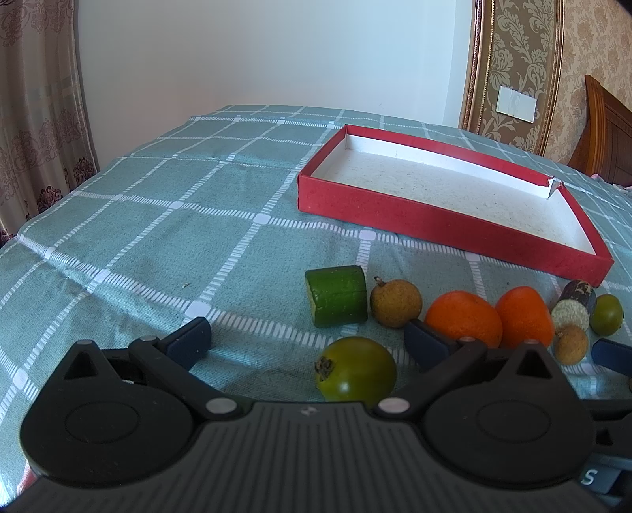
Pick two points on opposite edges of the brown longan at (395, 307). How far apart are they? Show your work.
Physical span ≈ 2.6 cm
Edge pixels: (393, 328), (398, 279)
Span in the image = sqrt((398 - 393)^2 + (328 - 279)^2) = 49 px
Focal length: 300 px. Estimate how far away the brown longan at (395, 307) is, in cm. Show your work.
Depth = focal length * physical span / span in the image = 300 * 2.6 / 49 = 15.9 cm
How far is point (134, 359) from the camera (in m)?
0.078
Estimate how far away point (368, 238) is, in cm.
22.3
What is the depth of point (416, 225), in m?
0.214
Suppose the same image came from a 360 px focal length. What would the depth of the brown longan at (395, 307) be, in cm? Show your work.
Depth = focal length * physical span / span in the image = 360 * 2.6 / 49 = 19.1 cm
